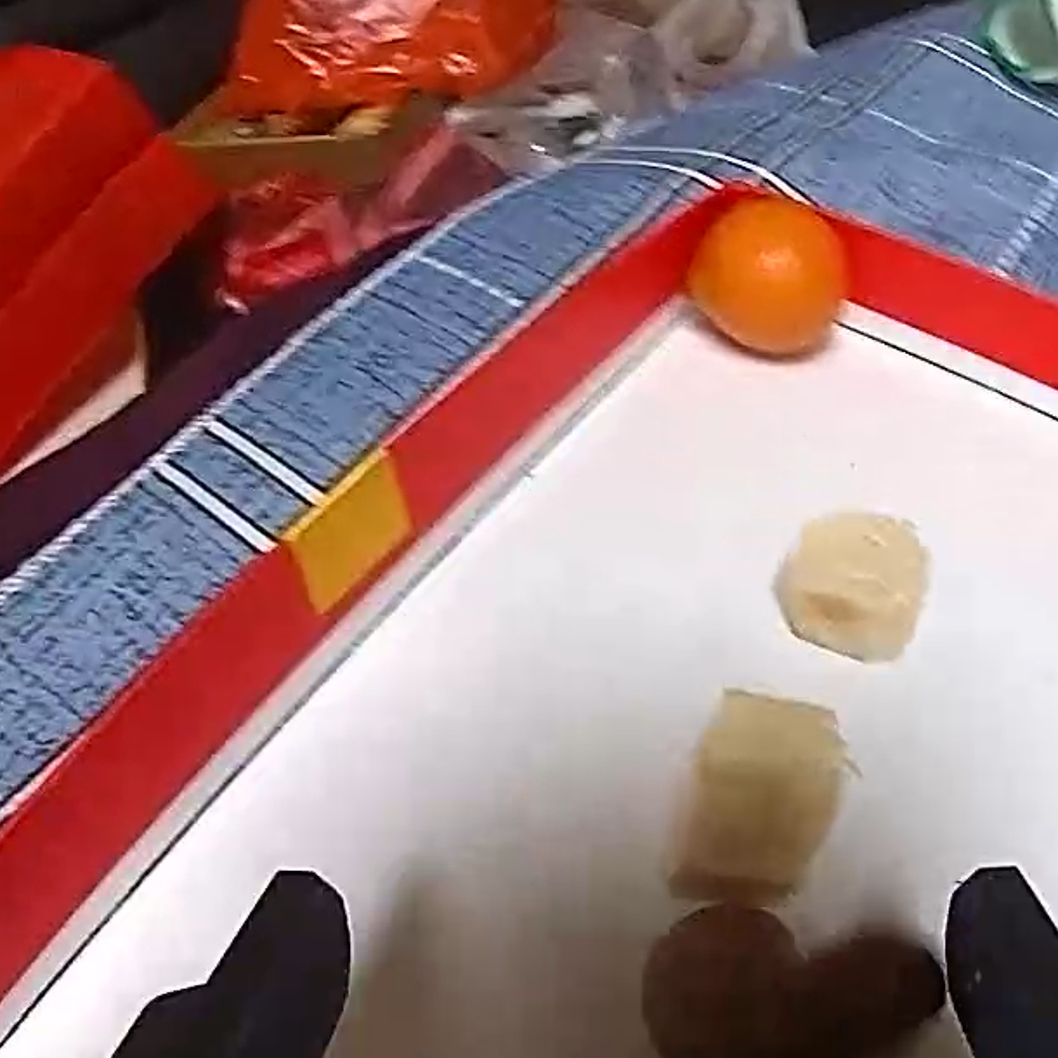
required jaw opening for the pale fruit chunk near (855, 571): 24mm
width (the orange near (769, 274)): 34mm
